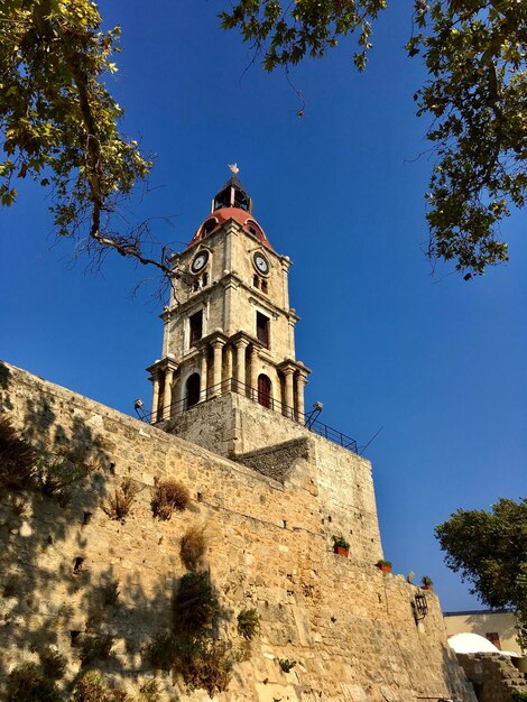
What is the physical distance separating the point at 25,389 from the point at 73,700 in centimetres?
418

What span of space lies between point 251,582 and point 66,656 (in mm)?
4107

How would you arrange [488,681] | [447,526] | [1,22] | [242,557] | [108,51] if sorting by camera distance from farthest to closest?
1. [447,526]
2. [488,681]
3. [242,557]
4. [108,51]
5. [1,22]

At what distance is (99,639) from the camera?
767 centimetres

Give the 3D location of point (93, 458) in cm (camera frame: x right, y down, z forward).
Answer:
(-268, 169, 902)

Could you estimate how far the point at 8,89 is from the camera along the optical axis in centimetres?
782

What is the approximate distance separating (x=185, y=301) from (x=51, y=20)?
23.8 meters

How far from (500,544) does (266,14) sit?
31.2 meters

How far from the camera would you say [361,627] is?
1307 centimetres

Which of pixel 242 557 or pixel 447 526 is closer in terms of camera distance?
pixel 242 557

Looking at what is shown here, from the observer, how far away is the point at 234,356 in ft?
89.6

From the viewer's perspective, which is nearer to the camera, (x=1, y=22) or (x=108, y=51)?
(x=1, y=22)

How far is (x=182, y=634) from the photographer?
349 inches

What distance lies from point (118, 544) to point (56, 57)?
6.94 m

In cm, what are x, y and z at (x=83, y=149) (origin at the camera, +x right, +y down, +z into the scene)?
(-295, -330, 937)

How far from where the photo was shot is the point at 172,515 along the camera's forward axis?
31.9 feet

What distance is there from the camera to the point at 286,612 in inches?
435

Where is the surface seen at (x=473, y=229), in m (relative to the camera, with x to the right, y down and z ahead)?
(3.55, -2.06, 9.65)

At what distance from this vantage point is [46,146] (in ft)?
27.0

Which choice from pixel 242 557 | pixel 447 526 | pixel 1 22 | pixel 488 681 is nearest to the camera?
pixel 1 22

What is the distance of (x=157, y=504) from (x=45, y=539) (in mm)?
2159

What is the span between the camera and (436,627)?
16984mm

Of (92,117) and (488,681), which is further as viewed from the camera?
(488,681)
